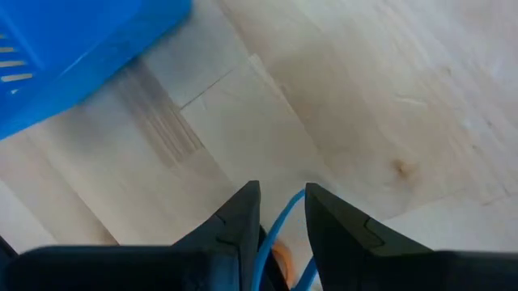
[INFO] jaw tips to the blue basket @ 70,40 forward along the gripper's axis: 1.6 in
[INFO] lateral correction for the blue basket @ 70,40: left
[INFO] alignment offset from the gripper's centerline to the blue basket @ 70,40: left: 4.1 in; up: 2.3 in
